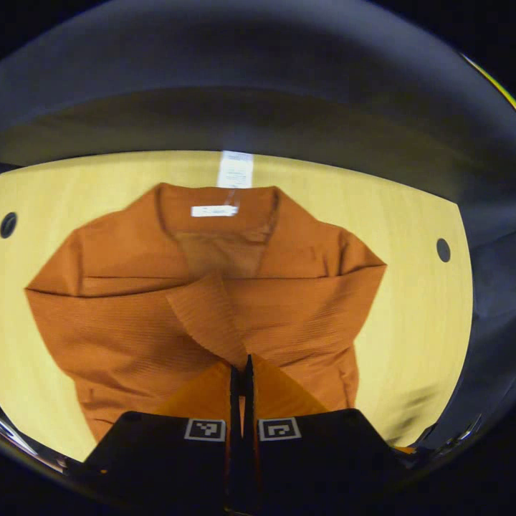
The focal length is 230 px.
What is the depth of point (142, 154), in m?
0.283
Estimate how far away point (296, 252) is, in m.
0.272
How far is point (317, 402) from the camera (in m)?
0.082
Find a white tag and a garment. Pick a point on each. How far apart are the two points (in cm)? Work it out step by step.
White tag: pixel (225, 210), depth ≈ 27.7 cm
Garment: pixel (135, 327), depth ≈ 23.4 cm
Difference across the image ≈ 18.8 cm
Depth difference = 27.7 - 23.4 = 4.3 cm
Straight-line distance = sqrt(difference across the image^2 + depth difference^2) = sqrt(18.8^2 + 4.3^2) = 19.3 cm
